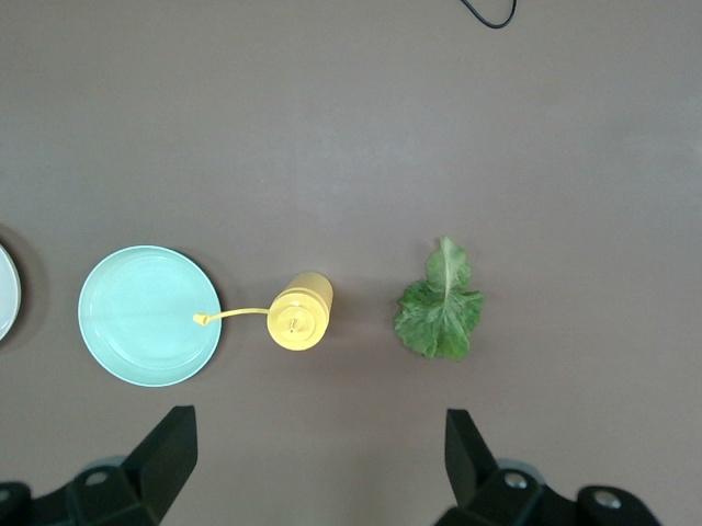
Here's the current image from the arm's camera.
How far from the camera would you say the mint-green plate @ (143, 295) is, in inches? Looks like 23.4 in.
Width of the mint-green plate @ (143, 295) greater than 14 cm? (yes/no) Yes
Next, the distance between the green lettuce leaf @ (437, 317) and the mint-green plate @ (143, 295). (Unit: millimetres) Somewhere around 412 mm.
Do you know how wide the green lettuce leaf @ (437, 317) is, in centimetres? Roughly 10.5 cm.
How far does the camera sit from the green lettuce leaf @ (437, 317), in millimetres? The green lettuce leaf @ (437, 317) sits about 588 mm away.
